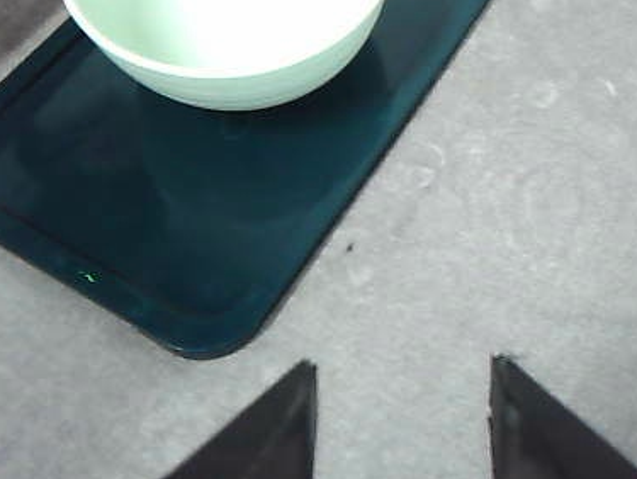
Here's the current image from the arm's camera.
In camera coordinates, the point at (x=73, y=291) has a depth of 0.317 m.
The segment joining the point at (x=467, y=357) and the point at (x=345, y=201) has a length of 0.081 m.
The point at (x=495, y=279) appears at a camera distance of 0.306 m.
